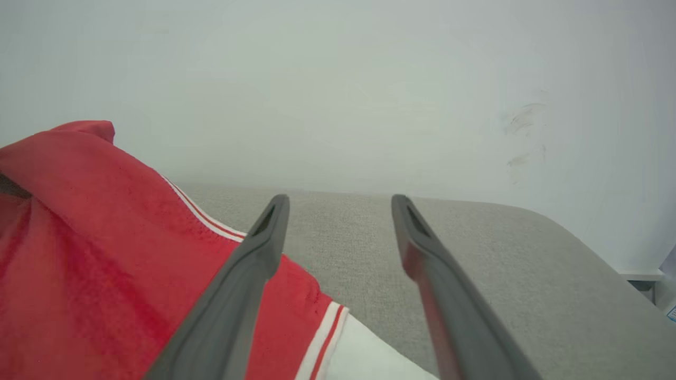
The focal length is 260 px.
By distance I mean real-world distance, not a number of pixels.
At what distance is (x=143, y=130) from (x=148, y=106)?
65mm

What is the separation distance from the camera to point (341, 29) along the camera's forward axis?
48.2cm

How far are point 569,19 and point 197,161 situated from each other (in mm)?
826

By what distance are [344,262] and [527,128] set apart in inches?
20.14

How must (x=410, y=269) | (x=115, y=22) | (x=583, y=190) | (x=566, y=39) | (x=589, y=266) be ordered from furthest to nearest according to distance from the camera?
(x=583, y=190), (x=115, y=22), (x=566, y=39), (x=589, y=266), (x=410, y=269)

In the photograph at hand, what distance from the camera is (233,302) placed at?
6.7 centimetres

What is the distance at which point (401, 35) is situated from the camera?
0.477m

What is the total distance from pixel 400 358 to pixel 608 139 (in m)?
0.673

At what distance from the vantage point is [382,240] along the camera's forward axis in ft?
1.023

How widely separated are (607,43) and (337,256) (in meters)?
0.639

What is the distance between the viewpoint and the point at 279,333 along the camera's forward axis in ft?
0.624

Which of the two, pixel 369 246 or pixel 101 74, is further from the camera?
pixel 101 74

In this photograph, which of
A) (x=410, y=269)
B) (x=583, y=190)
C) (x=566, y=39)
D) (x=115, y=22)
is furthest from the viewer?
(x=583, y=190)

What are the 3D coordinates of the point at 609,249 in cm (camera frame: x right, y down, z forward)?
(72.4, 16.3, 63.7)

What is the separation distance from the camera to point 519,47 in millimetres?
466

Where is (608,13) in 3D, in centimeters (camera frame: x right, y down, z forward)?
(49.9, -31.7, 42.7)

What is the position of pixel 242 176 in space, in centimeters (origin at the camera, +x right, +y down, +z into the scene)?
(-23.0, -2.9, 63.2)

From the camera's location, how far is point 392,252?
0.961 ft

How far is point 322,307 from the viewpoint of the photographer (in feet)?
0.723

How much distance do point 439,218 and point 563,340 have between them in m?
0.190

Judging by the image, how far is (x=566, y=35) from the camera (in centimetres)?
45.0

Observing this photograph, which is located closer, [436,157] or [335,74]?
[335,74]

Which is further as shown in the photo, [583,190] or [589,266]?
[583,190]
